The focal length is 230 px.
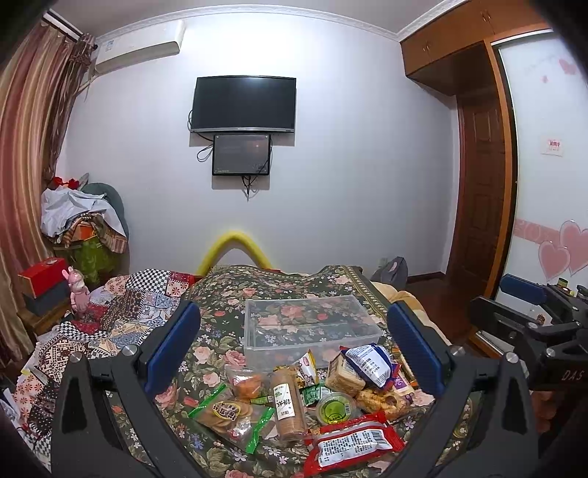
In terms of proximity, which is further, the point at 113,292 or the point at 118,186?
the point at 118,186

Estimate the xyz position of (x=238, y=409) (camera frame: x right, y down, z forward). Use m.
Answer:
(-0.076, 0.232, 0.233)

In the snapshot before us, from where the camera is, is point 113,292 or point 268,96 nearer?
point 113,292

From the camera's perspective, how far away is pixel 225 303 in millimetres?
581

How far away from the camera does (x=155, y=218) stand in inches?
57.31

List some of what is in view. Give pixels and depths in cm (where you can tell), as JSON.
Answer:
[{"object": "TV", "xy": [244, 105], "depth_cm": 133.1}, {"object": "patchwork quilt", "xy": [121, 316], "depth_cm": 67.1}, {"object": "pink toy", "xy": [75, 291]}, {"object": "blue-and-white bag", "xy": [369, 364], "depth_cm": 30.0}, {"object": "empty clear plastic box", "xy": [311, 331]}, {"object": "flowered bedspread", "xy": [228, 294], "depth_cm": 64.6}]

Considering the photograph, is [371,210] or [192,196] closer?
[192,196]

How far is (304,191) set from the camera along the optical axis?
1.634 m

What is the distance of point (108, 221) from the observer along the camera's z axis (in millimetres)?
1154

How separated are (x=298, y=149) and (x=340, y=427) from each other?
63.11 inches

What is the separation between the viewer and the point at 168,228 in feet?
4.897

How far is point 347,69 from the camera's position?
1.445 metres

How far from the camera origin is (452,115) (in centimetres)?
171.1

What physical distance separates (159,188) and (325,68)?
5.170ft

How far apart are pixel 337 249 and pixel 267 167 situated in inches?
33.04

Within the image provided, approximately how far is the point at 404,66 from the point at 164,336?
2.458m

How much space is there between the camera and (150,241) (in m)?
1.480

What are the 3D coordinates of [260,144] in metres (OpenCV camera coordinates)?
(-0.232, -0.624, 1.419)
